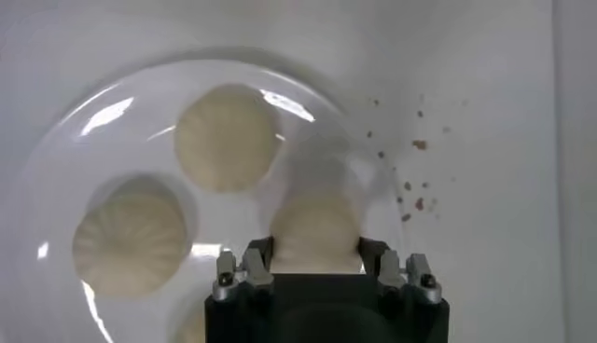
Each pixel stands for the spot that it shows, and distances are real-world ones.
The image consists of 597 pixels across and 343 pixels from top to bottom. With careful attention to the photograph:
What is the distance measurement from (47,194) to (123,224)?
65mm

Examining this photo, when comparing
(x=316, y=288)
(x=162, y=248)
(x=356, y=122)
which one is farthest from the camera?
(x=356, y=122)

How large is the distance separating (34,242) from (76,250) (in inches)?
1.48

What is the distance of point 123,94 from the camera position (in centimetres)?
25.0

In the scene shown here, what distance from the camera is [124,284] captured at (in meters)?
0.250

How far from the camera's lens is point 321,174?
28.5cm

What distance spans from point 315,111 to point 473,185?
18.2 centimetres

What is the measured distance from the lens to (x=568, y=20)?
308mm

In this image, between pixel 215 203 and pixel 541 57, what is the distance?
367 mm

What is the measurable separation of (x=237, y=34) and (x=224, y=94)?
6.5cm

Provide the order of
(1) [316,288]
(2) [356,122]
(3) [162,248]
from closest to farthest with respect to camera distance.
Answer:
(1) [316,288], (3) [162,248], (2) [356,122]

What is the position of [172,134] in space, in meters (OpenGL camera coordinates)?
(-0.114, 0.033, -0.267)

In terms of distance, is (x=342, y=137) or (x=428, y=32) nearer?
(x=342, y=137)

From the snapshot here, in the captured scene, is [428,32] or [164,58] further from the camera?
[428,32]

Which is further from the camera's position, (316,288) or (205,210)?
(205,210)

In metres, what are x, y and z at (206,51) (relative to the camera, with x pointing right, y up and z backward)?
(-0.088, 0.112, -0.281)

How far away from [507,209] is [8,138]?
0.473m

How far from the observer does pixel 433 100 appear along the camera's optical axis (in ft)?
1.009

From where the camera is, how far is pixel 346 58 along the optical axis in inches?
11.70

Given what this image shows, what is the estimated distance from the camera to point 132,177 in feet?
0.869

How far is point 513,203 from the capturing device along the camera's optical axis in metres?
0.315

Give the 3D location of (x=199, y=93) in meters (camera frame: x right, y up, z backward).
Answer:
(-0.088, 0.068, -0.261)

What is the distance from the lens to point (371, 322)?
126mm
